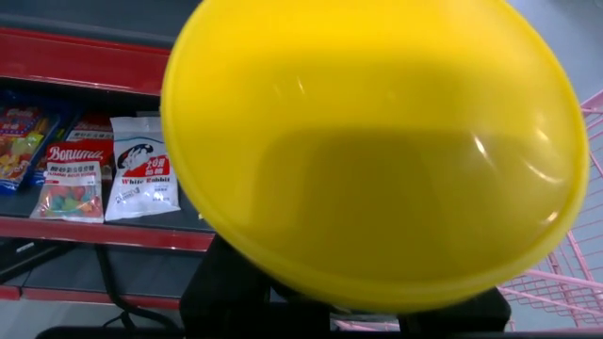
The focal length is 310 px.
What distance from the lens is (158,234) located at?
0.60 metres

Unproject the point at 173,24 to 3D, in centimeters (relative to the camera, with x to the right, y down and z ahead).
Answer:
(-11.1, -12.9, 27.3)

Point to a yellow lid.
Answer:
(377, 141)

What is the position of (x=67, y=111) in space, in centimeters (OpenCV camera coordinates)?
(-52.1, -13.1, 69.0)

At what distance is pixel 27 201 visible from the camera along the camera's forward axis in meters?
0.59

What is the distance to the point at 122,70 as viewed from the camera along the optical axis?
0.26 m

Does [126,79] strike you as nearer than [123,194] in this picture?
Yes

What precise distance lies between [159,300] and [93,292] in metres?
0.19

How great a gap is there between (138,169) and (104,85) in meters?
0.39

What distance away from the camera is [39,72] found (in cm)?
26.2

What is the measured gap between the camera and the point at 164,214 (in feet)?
1.99

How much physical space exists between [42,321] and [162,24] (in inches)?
41.22

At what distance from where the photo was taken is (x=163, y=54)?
258 mm

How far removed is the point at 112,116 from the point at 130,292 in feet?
1.70

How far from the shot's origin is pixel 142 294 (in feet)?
2.95

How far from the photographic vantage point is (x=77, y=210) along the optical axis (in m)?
0.59

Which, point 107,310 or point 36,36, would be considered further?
point 107,310

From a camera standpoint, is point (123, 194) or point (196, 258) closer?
point (123, 194)
